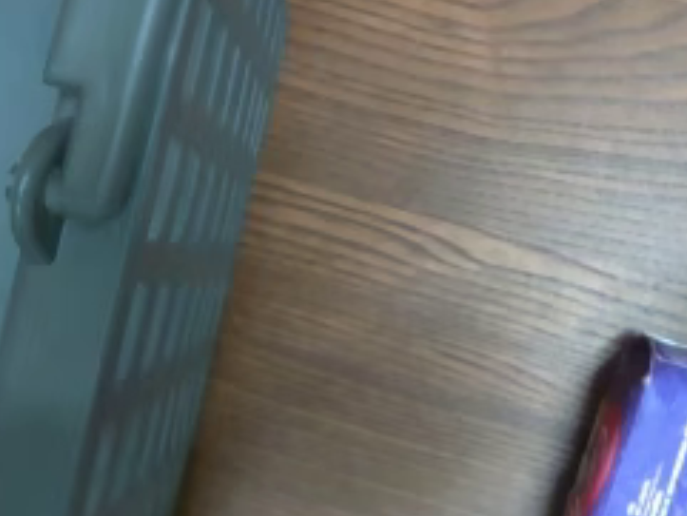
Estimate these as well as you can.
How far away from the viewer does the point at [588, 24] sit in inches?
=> 16.0 inches
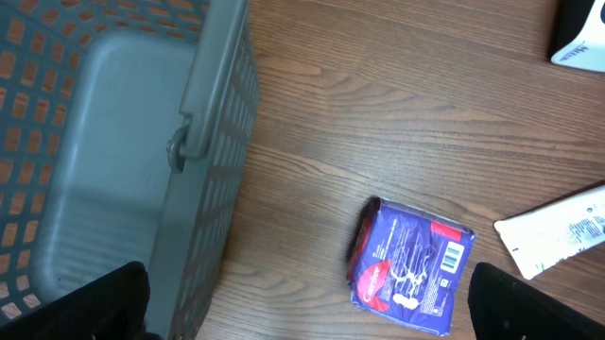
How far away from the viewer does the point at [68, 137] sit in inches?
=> 16.0 inches
